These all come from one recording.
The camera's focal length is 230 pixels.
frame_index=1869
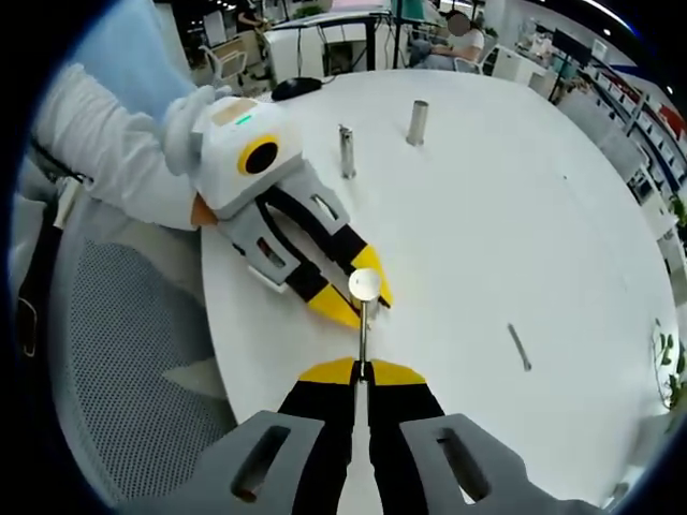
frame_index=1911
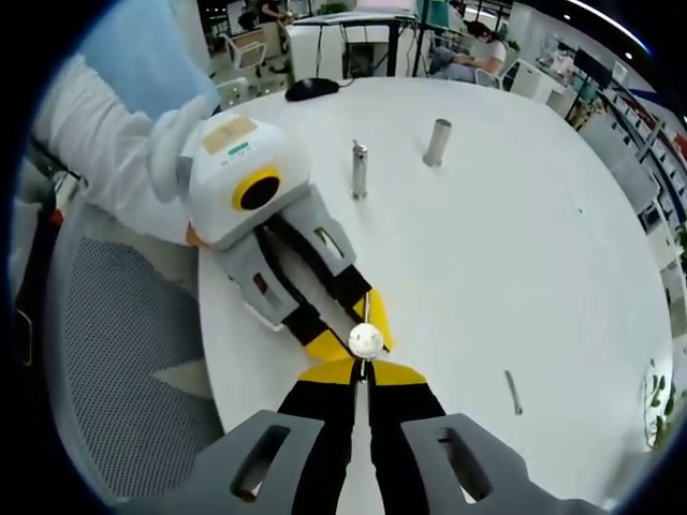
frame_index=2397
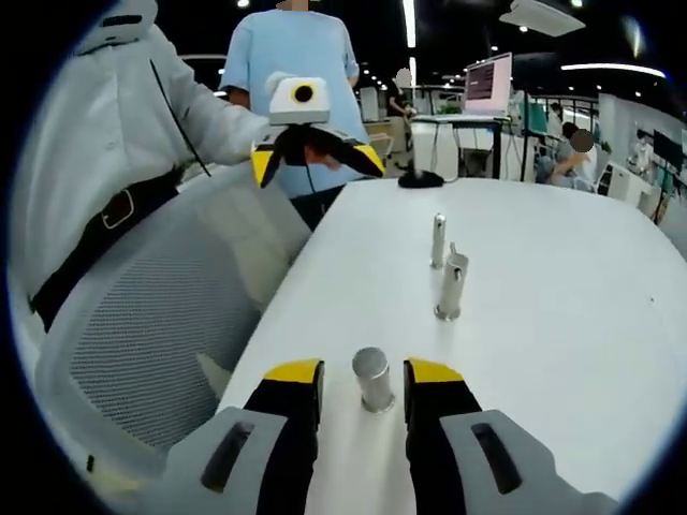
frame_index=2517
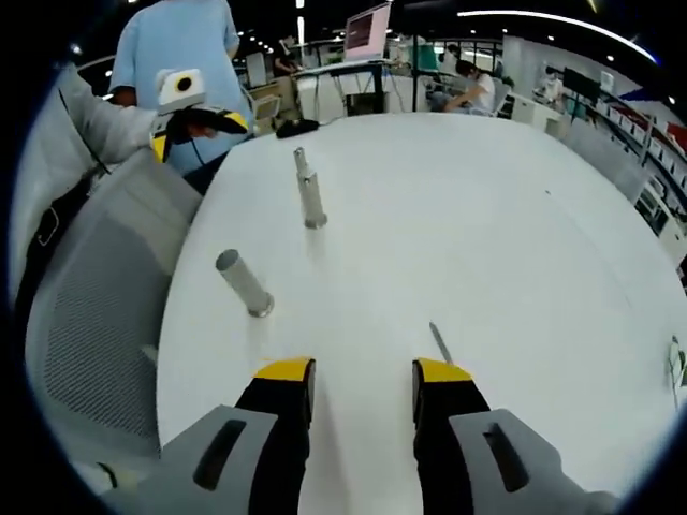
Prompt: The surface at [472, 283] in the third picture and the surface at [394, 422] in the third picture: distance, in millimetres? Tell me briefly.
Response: It comes to 172 mm.

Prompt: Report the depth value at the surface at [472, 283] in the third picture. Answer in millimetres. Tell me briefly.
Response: The depth is 233 mm.

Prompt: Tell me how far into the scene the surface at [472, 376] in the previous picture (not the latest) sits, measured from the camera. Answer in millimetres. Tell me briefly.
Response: Roughly 148 mm from the viewpoint.

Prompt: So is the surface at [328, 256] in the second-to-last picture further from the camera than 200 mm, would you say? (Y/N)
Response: Y

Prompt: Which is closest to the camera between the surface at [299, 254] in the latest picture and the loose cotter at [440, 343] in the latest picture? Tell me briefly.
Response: the loose cotter at [440, 343] in the latest picture

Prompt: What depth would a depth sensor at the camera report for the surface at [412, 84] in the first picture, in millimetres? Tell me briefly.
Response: Around 394 mm.

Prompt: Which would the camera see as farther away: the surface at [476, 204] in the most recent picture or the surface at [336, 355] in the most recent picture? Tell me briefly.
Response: The surface at [476, 204] in the most recent picture is further.

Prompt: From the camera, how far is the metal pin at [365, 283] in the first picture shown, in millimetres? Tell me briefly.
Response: Its depth is about 131 mm.

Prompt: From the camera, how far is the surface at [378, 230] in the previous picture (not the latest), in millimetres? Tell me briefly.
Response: About 354 mm.

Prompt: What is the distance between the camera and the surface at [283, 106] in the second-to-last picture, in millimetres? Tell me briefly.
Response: I'd say 214 mm.

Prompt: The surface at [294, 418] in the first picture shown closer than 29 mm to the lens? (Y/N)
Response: N

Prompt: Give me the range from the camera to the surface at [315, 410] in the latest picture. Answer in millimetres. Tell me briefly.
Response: It's roughly 131 mm from the lens.

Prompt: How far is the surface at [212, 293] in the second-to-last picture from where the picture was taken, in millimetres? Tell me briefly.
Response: It's roughly 222 mm from the lens.

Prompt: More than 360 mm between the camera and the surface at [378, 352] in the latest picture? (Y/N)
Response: N

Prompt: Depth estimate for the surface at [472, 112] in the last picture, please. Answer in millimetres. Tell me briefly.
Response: Approximately 1500 mm.

